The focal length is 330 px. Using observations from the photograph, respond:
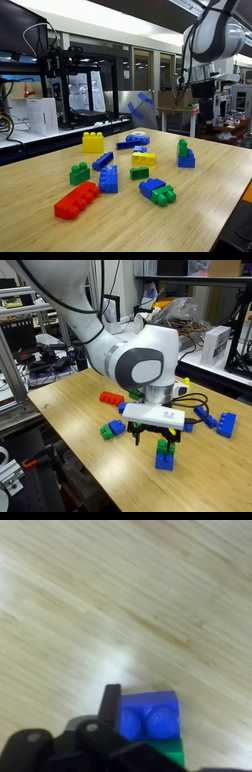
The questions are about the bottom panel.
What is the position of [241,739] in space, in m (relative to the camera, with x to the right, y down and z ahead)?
(0.116, 0.094, 0.318)

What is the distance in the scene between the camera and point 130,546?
0.309 meters

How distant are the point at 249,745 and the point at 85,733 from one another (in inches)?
10.21

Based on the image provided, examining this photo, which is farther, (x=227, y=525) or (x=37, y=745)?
(x=227, y=525)

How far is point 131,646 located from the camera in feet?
1.042

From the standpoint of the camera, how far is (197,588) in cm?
30.8

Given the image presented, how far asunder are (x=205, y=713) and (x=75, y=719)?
128 millimetres

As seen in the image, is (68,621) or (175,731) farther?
(68,621)

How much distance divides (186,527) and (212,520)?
2.5 cm

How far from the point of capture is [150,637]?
1.034 feet

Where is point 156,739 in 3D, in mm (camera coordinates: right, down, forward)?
(26, 79, 272)

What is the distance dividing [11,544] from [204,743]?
0.267 m

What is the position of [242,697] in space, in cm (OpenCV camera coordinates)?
(11.6, 5.1, 31.4)

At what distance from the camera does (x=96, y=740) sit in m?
0.107

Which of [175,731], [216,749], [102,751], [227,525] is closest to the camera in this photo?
[102,751]

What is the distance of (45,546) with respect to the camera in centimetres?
31.4

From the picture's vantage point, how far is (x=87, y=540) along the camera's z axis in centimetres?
31.1

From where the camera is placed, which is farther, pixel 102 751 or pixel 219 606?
pixel 219 606

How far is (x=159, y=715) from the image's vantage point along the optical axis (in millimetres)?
271

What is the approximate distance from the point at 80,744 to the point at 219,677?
230mm

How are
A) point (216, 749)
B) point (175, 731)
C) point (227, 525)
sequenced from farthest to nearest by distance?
point (216, 749), point (227, 525), point (175, 731)

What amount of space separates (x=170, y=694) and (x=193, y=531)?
154 mm

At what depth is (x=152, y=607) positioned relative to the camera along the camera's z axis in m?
0.313
